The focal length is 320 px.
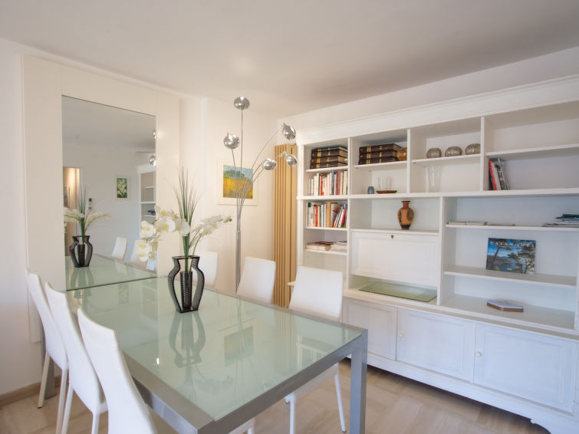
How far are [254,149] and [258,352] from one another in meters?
2.67

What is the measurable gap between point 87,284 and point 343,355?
2.06 m

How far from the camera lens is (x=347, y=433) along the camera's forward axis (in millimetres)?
1949

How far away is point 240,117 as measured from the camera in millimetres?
3480

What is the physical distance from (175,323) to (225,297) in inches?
19.9

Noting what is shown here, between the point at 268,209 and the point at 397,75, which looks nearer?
the point at 397,75

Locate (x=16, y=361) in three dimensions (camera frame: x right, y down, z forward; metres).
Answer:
(-1.97, 1.05, 2.29)

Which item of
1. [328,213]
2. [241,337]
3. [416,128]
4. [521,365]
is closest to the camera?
[241,337]

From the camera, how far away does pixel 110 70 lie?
8.63 feet

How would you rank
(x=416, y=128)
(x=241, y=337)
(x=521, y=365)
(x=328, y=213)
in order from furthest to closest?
(x=328, y=213) > (x=416, y=128) > (x=521, y=365) > (x=241, y=337)

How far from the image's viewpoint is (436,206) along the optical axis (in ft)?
9.21

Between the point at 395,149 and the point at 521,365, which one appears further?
the point at 395,149

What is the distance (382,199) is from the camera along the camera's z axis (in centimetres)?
314

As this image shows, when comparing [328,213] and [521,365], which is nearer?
[521,365]

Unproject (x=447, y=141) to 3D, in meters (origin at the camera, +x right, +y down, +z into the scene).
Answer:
(1.37, -0.66, 2.75)

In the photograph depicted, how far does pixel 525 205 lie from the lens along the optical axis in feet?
7.91

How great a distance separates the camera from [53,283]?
236cm

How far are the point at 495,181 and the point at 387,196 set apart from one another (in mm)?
771

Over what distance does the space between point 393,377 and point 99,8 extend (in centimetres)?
329

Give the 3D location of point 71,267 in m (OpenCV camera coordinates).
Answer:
(-1.70, 0.39, 2.48)

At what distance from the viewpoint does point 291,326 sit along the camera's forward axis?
1659 mm

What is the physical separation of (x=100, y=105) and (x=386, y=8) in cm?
227

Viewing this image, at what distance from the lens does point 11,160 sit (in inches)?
87.4
